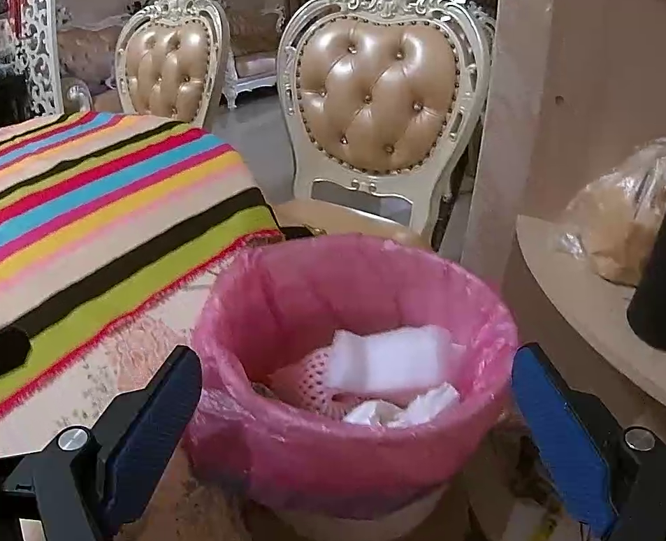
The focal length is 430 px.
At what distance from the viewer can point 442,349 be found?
33.2 centimetres

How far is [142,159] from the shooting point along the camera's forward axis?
2.146ft

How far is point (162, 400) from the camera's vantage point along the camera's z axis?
0.095 metres

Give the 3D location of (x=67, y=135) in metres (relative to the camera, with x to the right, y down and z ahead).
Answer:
(-0.604, -0.289, 0.803)

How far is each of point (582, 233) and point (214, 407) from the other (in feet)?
1.140

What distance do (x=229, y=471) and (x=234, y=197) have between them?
0.346m

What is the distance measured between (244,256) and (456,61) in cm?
75.5

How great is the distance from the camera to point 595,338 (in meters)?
0.283

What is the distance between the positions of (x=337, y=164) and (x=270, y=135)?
2.376m

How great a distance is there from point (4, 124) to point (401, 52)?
2681 millimetres

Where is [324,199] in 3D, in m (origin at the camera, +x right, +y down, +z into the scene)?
(-0.024, -0.194, 1.172)

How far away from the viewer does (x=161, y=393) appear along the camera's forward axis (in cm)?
9.5

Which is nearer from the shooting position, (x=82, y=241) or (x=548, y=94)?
(x=548, y=94)

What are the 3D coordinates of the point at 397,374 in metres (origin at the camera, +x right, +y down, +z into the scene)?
(0.051, 0.085, 0.340)

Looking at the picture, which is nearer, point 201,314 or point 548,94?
point 201,314

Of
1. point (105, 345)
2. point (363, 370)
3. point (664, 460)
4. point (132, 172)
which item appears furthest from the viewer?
point (132, 172)

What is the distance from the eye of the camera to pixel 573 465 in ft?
0.255

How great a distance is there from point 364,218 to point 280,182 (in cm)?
158.8

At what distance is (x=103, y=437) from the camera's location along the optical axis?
7.8 cm

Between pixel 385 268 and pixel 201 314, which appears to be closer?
pixel 201 314

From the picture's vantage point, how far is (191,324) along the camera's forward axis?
332 millimetres

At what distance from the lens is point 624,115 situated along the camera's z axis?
0.334 m

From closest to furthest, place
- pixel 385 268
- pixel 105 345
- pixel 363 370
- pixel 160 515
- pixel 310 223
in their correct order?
pixel 160 515, pixel 105 345, pixel 363 370, pixel 385 268, pixel 310 223
